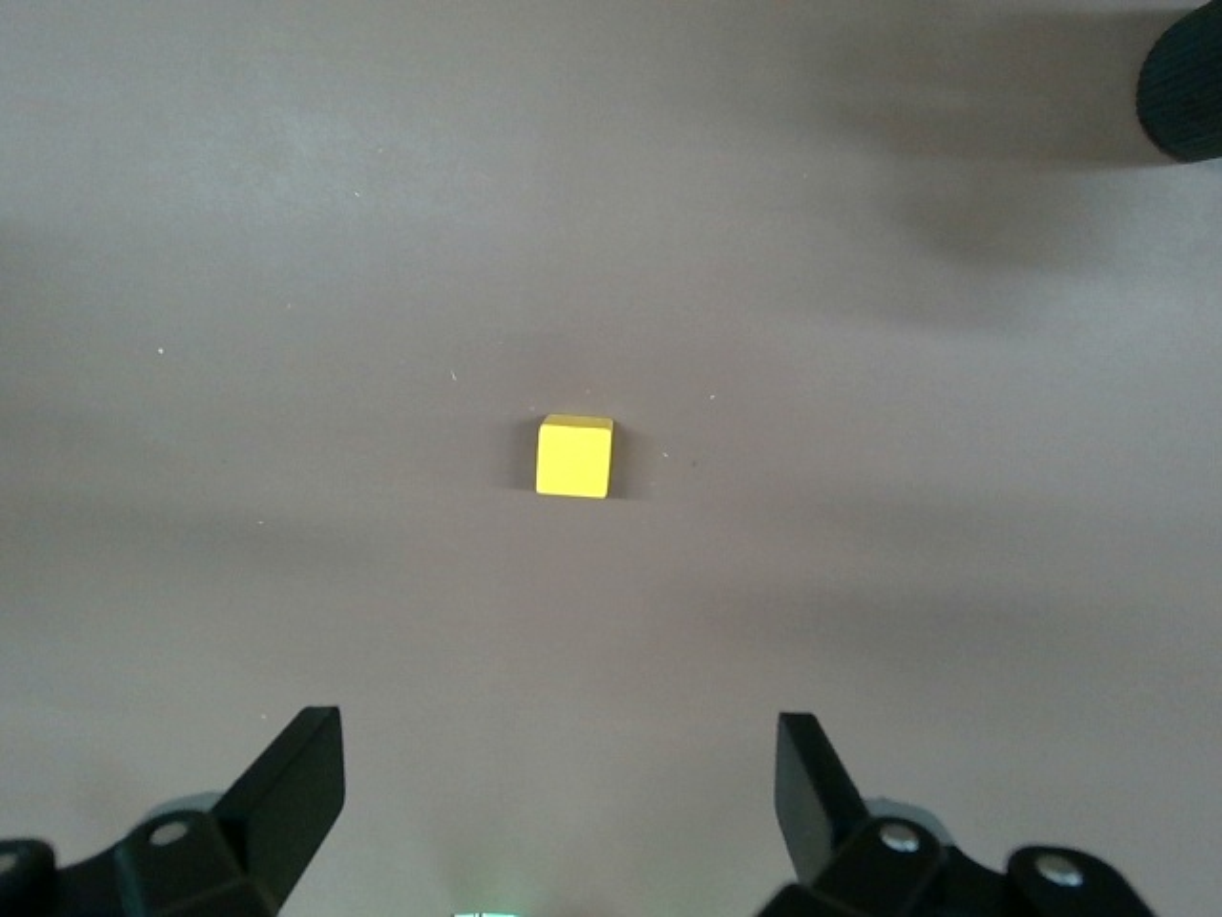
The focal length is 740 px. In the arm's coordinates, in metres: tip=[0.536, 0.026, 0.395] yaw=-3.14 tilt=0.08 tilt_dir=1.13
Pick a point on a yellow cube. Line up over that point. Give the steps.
Yellow cube: at (577, 459)
Where the gripper would land: (612, 452)
Gap right in the image ≈ -0.024 m
Gap up in the image ≈ -0.005 m
Image right, in the arm's axes = (cos(yaw), sin(yaw)) = (cos(-3.14), sin(-3.14)) = (-1.000, -0.002)
Image up, in the arm's axes = (-sin(yaw), cos(yaw)) = (0.002, -1.000)
Move = gap right · image right + gap up · image up = -0.024 · (-1.000, -0.002) + (-0.005) · (0.002, -1.000) = (0.024, 0.005) m
New position = tip + move = (0.536, 0.026) + (0.024, 0.005) = (0.560, 0.031) m
Distance to move = √(0.024² + 0.005²) = 0.025 m
Lined up to begin with (within 0.02 m)? 0.025 ≥ 0.02, so no
